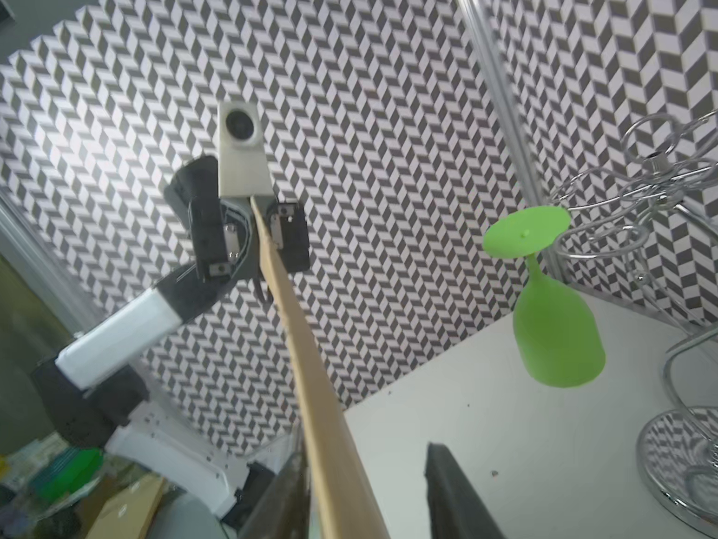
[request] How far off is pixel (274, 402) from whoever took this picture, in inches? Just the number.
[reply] 29.7
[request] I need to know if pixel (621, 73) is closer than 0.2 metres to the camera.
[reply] no
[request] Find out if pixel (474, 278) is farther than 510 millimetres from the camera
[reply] yes
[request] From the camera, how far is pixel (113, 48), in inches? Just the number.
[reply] 22.5
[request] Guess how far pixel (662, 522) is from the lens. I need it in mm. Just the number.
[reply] 331
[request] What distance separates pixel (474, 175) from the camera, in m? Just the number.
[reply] 0.723
